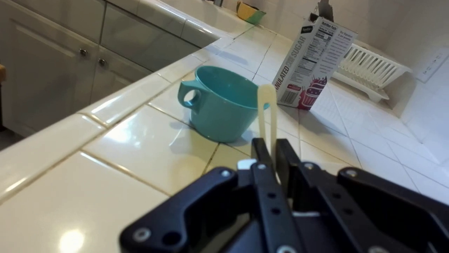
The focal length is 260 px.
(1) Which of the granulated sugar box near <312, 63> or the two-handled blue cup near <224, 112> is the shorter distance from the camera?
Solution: the two-handled blue cup
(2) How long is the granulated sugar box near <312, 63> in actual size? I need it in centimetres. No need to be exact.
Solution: 16 cm
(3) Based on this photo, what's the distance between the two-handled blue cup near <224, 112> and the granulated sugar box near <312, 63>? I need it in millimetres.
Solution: 267 mm
